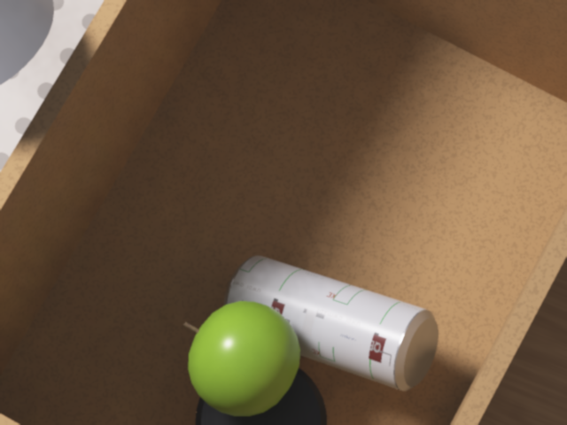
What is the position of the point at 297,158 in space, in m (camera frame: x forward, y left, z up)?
(1.251, -0.009, 0.037)

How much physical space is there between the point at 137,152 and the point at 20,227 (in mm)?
188

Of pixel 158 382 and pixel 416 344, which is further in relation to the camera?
pixel 158 382

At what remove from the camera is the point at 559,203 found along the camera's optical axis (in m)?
1.241

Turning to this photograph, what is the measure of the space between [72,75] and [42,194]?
0.286ft

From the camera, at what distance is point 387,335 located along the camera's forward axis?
1.127 meters

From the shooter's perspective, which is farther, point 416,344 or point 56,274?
point 56,274

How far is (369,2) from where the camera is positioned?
4.188ft

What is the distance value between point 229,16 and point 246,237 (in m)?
0.159

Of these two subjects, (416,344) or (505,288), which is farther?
(505,288)

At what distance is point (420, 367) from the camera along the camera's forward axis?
1149 millimetres

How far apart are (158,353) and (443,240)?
0.677 ft

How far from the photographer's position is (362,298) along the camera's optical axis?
1149mm

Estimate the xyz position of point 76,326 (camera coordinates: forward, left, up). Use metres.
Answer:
(1.226, 0.139, -0.076)

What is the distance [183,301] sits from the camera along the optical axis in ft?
4.033

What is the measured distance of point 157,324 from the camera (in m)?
1.226

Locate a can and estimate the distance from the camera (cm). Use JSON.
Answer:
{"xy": [343, 321], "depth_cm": 114.2}

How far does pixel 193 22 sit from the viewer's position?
1233 mm
